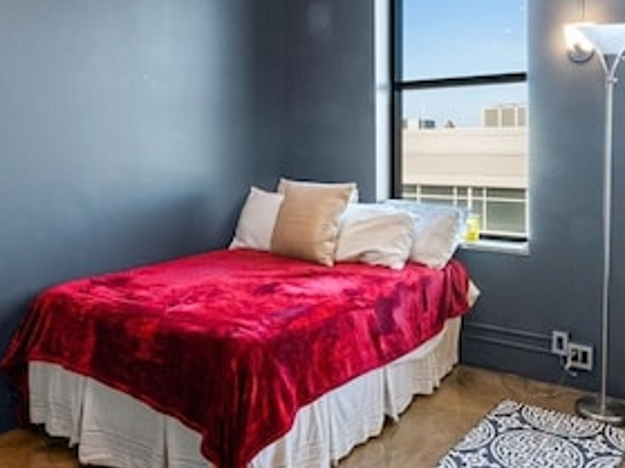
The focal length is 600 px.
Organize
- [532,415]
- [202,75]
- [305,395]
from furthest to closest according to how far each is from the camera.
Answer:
[202,75] → [532,415] → [305,395]

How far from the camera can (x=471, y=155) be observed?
3.60 meters

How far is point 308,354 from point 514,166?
1.85m

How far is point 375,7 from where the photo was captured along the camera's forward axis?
362 cm

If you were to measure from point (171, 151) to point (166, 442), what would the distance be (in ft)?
5.49

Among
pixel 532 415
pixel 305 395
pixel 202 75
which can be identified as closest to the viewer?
pixel 305 395

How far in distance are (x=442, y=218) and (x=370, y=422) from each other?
44.0 inches

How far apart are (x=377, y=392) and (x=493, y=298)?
102 centimetres

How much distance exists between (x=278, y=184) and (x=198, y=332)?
205 centimetres

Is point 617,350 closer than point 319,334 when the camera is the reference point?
No

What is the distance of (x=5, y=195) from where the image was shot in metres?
2.61

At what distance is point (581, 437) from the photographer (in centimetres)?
269

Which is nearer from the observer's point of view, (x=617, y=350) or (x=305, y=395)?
(x=305, y=395)

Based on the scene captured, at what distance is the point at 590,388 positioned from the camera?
10.3 feet

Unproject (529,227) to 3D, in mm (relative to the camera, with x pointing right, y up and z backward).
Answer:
(1154, 53, -3230)

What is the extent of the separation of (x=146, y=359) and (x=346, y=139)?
2.08 meters

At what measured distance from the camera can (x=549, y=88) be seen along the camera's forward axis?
3072mm

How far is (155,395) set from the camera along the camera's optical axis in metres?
2.20

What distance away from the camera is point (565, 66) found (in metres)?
3.00

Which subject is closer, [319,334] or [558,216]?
[319,334]

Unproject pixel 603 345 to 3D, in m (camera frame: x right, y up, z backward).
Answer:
(1.36, -0.50, -2.92)

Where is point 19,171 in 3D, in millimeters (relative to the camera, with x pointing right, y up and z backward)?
(-1314, 291, -2649)

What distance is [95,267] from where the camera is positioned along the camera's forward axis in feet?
9.93
